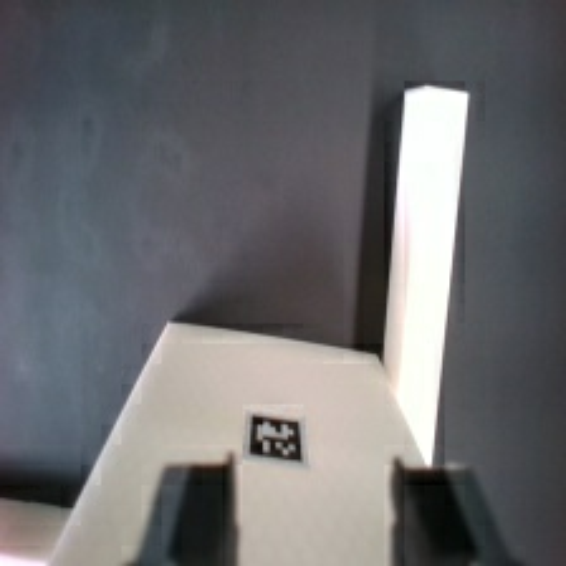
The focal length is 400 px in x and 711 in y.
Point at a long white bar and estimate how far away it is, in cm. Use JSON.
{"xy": [430, 228], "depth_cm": 19.4}
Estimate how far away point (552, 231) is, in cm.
22.8
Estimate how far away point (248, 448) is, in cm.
15.1
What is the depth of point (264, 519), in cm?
12.7
